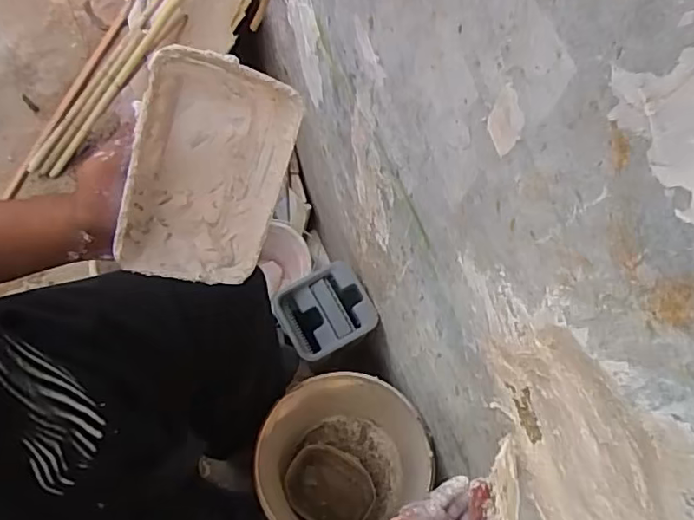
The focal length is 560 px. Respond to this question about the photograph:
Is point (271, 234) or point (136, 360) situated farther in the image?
point (271, 234)

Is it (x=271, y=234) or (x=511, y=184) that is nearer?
(x=511, y=184)

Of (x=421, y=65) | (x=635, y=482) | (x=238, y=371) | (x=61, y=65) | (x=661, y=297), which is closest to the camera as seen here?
(x=661, y=297)

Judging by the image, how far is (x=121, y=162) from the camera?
0.408 metres

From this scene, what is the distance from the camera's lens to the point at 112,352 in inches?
24.67

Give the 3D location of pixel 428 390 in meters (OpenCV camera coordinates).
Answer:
(0.139, 0.221, 0.954)

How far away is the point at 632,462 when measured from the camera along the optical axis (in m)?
0.438

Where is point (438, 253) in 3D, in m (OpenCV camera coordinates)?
(0.113, -0.008, 0.700)

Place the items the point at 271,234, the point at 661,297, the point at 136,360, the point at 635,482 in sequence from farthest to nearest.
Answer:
the point at 271,234
the point at 136,360
the point at 635,482
the point at 661,297

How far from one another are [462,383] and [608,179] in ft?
1.559

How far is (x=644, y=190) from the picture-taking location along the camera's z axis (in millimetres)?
322

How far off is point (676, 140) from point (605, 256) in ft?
0.346

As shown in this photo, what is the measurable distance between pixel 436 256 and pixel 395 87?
21.3 centimetres

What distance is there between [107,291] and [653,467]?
60.2cm

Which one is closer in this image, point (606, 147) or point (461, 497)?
point (606, 147)

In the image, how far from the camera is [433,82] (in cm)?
55.3

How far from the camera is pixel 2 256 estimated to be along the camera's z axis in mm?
438

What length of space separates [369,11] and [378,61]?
0.058 m

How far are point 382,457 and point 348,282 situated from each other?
1.582 ft

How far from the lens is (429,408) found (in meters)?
0.981

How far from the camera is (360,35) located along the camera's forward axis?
0.719 meters

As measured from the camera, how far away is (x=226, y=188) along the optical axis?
0.468 m

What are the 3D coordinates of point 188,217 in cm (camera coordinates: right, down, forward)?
(-13.2, -3.6, 46.5)
